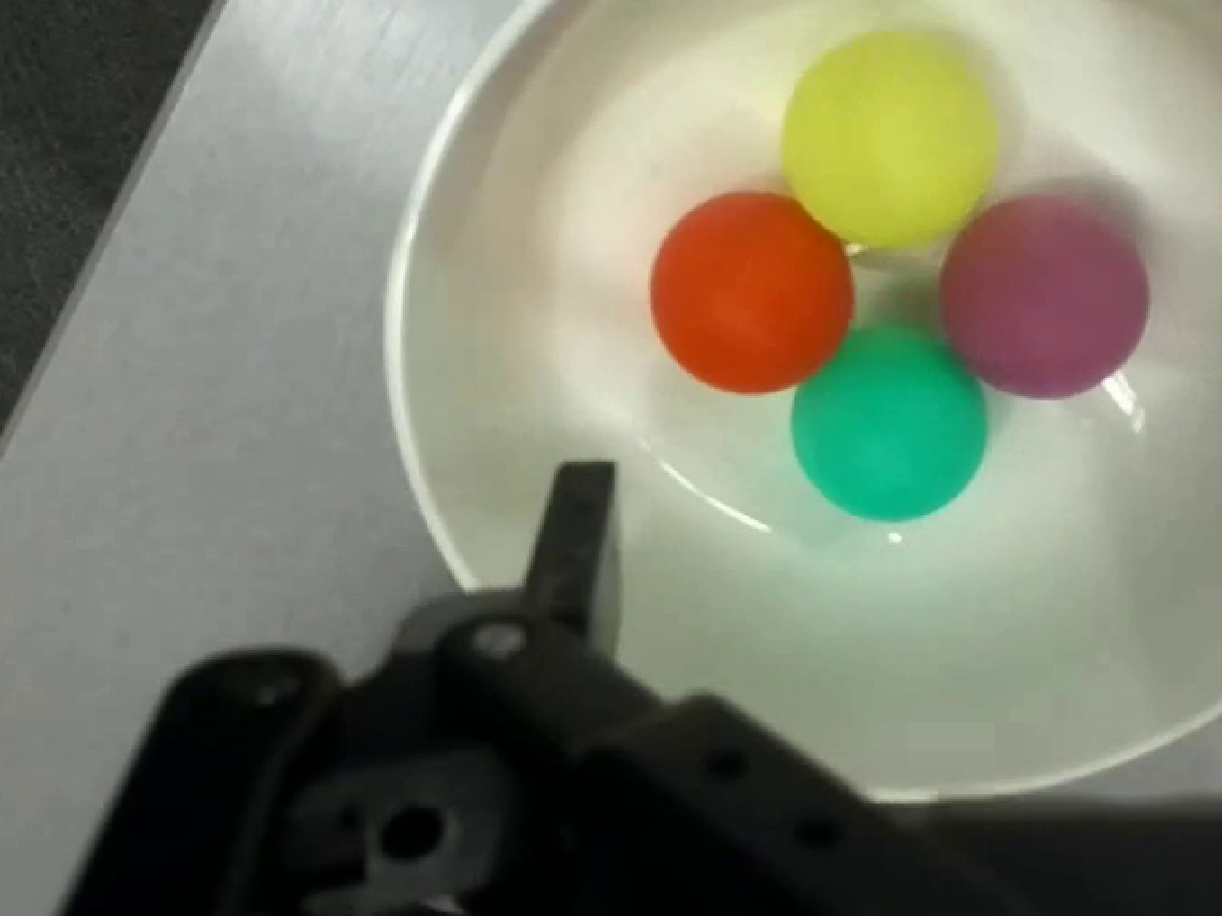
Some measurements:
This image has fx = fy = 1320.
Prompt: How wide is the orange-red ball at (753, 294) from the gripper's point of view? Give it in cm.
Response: 3.9 cm

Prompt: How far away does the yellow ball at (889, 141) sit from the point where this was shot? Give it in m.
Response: 0.232 m

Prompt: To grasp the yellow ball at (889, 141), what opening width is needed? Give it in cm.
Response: 3.9 cm

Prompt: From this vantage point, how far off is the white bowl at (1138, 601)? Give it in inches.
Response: 10.3 in

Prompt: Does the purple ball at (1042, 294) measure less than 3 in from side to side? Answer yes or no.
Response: yes

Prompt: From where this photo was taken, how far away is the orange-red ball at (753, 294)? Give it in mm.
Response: 245 mm

